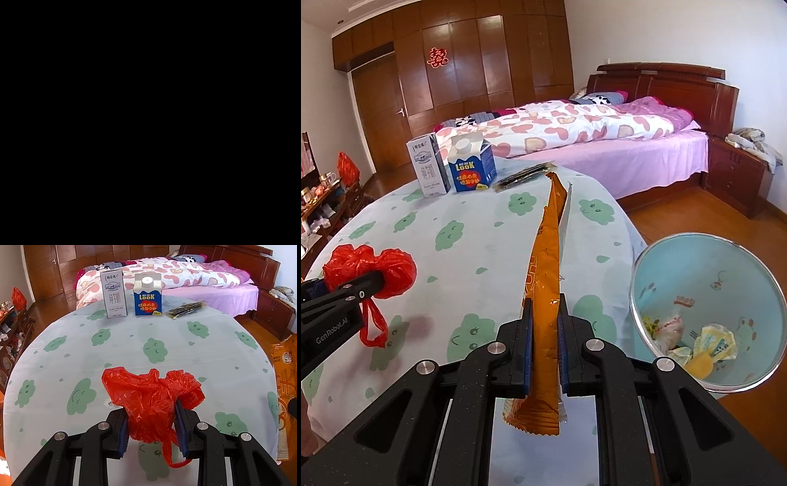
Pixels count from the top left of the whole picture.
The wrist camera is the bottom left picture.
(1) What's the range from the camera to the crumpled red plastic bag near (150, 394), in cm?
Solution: 9.7 cm
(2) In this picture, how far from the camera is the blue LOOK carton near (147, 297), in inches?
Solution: 13.6 in
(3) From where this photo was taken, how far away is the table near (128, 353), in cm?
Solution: 26.8 cm
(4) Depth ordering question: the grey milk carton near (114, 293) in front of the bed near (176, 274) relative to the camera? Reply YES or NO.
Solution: YES
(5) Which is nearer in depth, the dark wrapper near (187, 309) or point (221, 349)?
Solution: point (221, 349)
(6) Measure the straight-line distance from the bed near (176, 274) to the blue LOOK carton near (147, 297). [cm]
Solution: 86.2 cm
